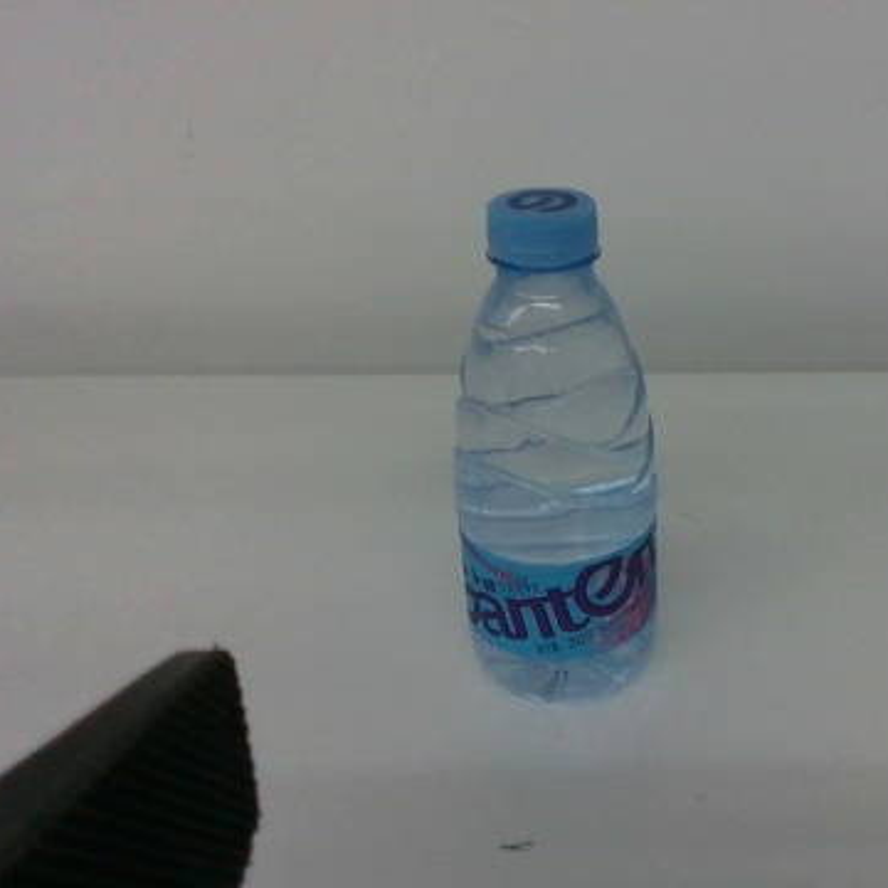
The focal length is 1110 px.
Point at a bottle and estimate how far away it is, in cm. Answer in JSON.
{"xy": [556, 482], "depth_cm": 31.8}
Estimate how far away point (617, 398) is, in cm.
31.6
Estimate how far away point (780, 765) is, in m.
0.346
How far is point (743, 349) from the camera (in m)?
0.625
